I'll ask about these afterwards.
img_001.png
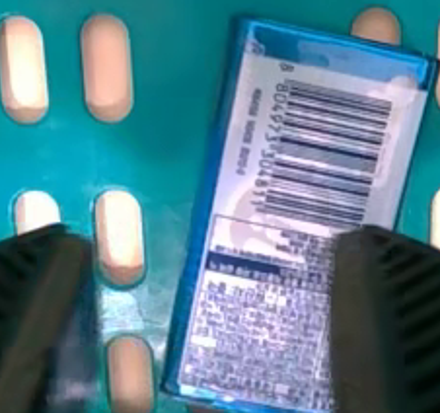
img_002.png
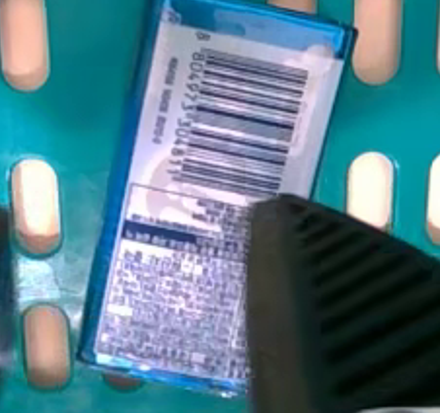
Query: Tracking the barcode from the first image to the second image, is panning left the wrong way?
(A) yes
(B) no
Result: (B)
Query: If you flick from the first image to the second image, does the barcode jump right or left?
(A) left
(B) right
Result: (A)
